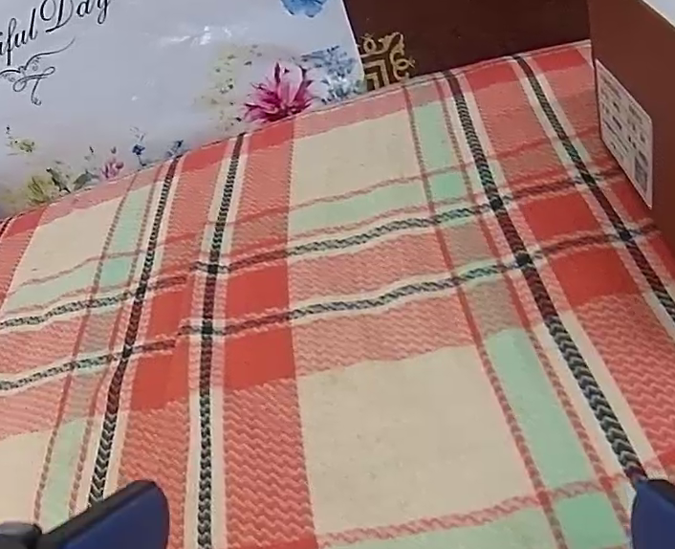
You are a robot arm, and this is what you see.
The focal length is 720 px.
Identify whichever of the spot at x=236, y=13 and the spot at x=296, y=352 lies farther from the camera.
spot at x=236, y=13

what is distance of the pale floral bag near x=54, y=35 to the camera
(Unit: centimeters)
46.9

